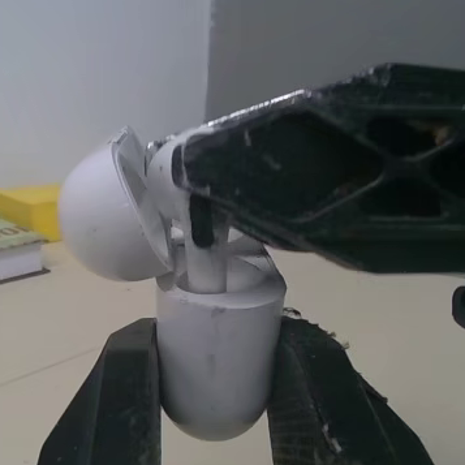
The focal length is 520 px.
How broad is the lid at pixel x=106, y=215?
14 mm
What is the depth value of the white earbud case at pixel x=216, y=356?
77 mm
